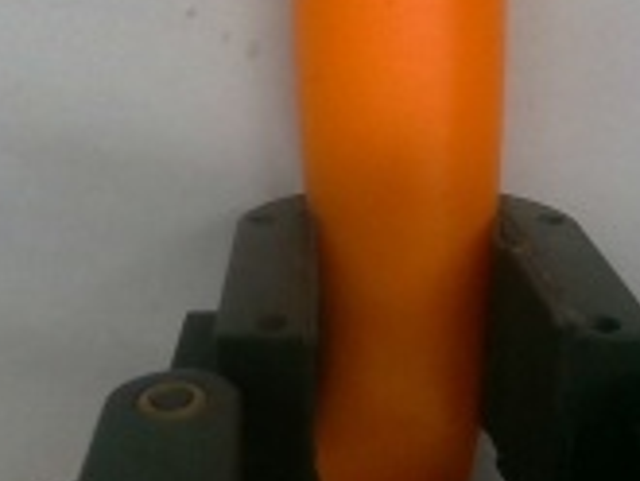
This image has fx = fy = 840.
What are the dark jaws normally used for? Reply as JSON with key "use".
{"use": "gripping objects"}
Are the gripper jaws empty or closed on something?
closed on something
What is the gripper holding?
It is holding a smooth orange object with a long, rounded shape.
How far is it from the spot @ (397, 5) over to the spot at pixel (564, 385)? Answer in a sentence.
From the spot @ (397, 5) to the spot at pixel (564, 385) it is 3.9 centimetres.
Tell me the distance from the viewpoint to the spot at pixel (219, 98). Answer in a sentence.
From the lens, the spot at pixel (219, 98) is about 10.7 centimetres away.
